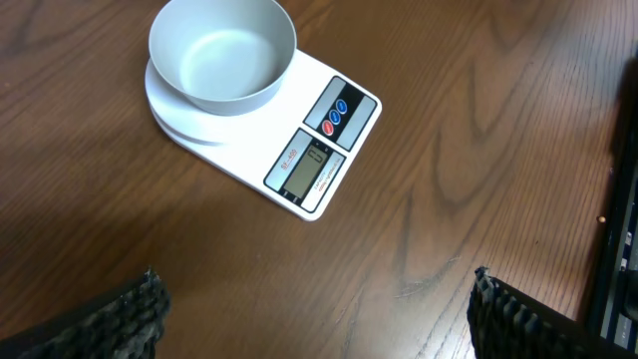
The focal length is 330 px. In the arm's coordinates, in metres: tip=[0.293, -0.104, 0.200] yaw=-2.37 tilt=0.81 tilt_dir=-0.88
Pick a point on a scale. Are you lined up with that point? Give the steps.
Scale: pixel (284, 146)
Spot straight below the gripper: (300, 297)
Gap right in the image ≈ -0.020 m
Gap up in the image ≈ 0.136 m
Image right, in the arm's axes = (cos(yaw), sin(yaw)) = (cos(-2.37), sin(-2.37)) = (-0.717, -0.697)
Image up, in the arm's axes = (-sin(yaw), cos(yaw)) = (0.697, -0.717)
Move = gap right × image right + gap up × image up = -0.020 × (-0.717, -0.697) + 0.136 × (0.697, -0.717) = (0.109, -0.084) m
Target = tip + move = (0.293, -0.104) + (0.109, -0.084) = (0.402, -0.188) m
Length of the move = √(0.109² + (-0.084)²) = 0.138 m
Lined up (within 0.02 m)? 0.138 ≥ 0.02, so no
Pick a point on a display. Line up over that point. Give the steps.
Display: pixel (304, 174)
Spot straight below the gripper: (300, 297)
Gap right in the image ≈ 0.001 m
Gap up in the image ≈ 0.110 m
Image right, in the arm's axes = (cos(yaw), sin(yaw)) = (cos(-2.37), sin(-2.37)) = (-0.717, -0.697)
Image up, in the arm's axes = (-sin(yaw), cos(yaw)) = (0.697, -0.717)
Move = gap right × image right + gap up × image up = 0.001 × (-0.717, -0.697) + 0.110 × (0.697, -0.717) = (0.076, -0.080) m
Target = tip + move = (0.293, -0.104) + (0.076, -0.080) = (0.369, -0.184) m
Length of the move = √(0.076² + (-0.080)²) = 0.110 m
Already lined up (within 0.02 m)? 0.110 ≥ 0.02, so no
